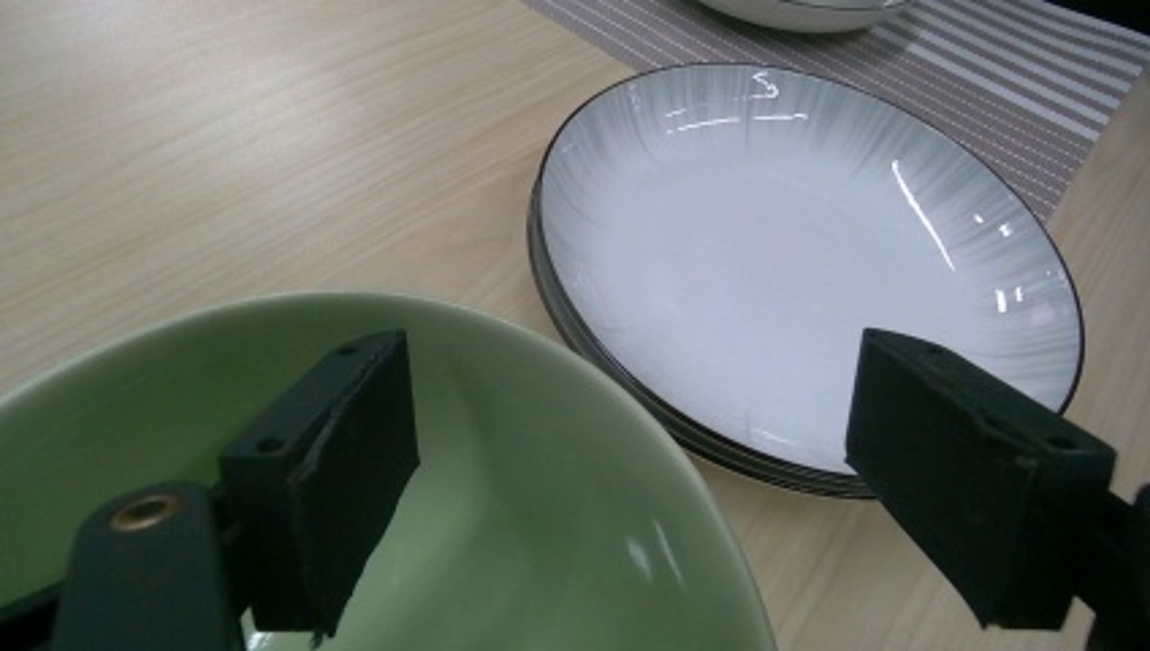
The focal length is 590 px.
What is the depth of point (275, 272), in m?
0.208
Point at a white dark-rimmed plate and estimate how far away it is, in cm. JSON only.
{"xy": [763, 218], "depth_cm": 23.1}
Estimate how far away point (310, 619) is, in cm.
6.5
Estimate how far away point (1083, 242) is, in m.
0.266
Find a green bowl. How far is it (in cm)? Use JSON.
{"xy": [560, 549], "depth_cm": 12.4}
